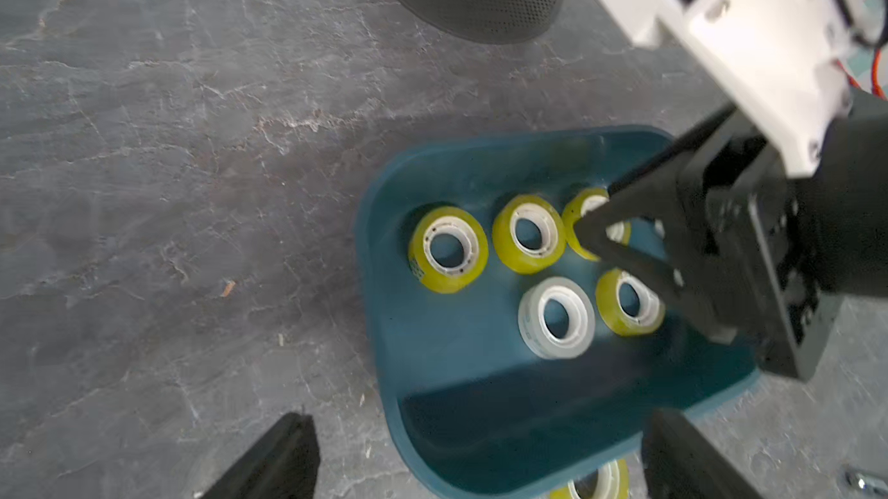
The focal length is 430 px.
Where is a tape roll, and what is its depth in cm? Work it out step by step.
Location: (444, 221)
Edge pixels: (429, 288), (467, 213)
Size in the image = √((467 - 429)² + (288 - 213)²) = 84 px
Real size ≈ 5.1 cm
Depth = focal length × real size / size in the image = 430 × 5.1 / 84 = 26.1 cm
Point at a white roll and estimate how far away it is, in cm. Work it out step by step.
Location: (551, 347)
Edge pixels: (518, 318), (595, 318)
Size in the image = 595 - 518 = 77 px
Real size ≈ 5.1 cm
Depth = focal length × real size / size in the image = 430 × 5.1 / 77 = 28.5 cm
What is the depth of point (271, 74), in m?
0.293
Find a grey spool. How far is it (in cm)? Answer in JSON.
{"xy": [491, 10], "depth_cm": 38.2}
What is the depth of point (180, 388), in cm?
21.4
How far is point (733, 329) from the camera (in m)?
0.156
